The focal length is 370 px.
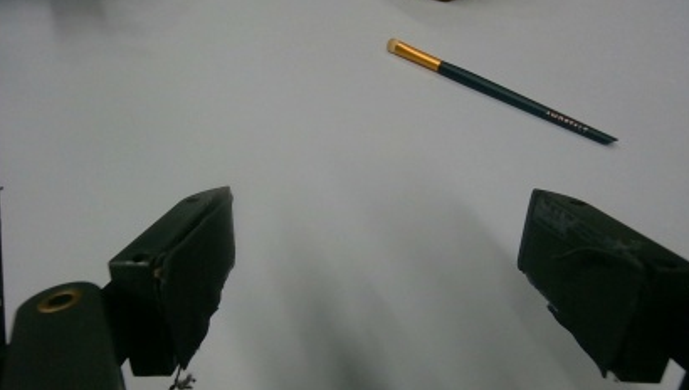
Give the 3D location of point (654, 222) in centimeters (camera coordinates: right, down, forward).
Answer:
(14.4, 1.3, 17.1)

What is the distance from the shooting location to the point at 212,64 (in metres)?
0.256

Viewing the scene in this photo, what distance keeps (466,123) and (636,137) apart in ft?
0.301

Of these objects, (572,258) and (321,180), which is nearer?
(572,258)

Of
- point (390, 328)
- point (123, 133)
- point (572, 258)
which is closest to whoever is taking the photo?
point (572, 258)

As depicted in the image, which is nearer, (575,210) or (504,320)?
(575,210)

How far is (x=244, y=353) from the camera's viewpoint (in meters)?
0.142

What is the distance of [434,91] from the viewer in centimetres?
23.1

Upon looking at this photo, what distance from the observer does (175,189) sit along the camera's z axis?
19.1cm

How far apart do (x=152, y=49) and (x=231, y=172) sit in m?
0.147

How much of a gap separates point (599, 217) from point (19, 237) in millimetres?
235

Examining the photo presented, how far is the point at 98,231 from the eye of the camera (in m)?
0.177

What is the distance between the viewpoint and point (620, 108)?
217mm

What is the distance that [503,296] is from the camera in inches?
5.99

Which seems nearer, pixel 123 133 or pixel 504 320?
pixel 504 320

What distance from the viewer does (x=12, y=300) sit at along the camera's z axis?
158mm

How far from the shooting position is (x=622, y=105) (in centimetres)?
21.8

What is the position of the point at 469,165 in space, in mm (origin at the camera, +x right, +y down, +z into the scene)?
(66, -16, 195)

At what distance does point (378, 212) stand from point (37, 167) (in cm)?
19.3

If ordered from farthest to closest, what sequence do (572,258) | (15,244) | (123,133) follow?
(123,133) > (15,244) > (572,258)

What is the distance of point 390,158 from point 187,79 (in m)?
0.153

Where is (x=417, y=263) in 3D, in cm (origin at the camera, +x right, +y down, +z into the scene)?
(3.2, 3.0, 16.2)

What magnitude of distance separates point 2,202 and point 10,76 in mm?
123
